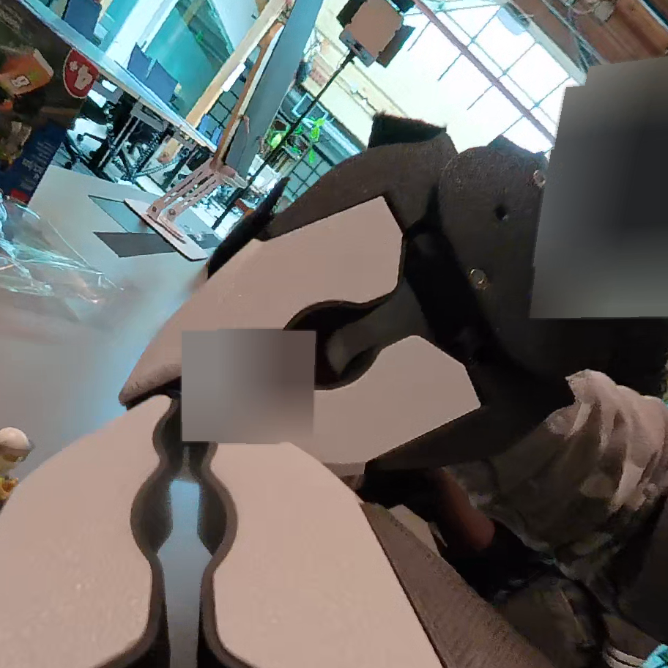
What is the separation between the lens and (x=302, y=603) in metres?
0.07

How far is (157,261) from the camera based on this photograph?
0.87m

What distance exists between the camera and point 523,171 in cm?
20.6

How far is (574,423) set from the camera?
0.35 m

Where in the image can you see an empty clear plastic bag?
(20,247)

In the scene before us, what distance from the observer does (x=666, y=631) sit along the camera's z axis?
39.5cm

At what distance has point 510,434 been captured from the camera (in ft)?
0.59

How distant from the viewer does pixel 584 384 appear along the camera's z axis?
1.183 feet
